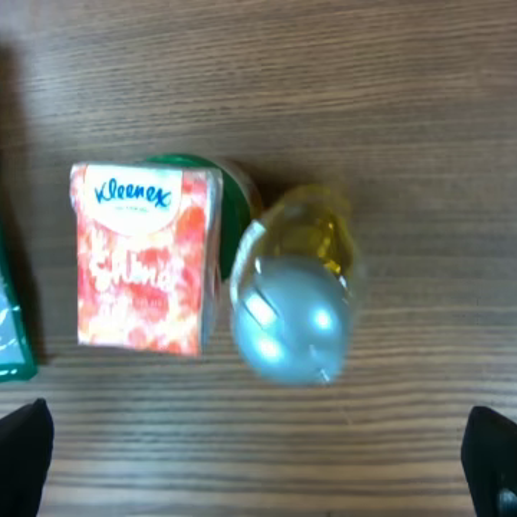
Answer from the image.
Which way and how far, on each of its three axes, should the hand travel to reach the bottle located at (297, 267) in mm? 11 millimeters right, 18 millimeters up, 38 millimeters forward
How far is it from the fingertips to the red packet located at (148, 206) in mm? Around 103 millimeters
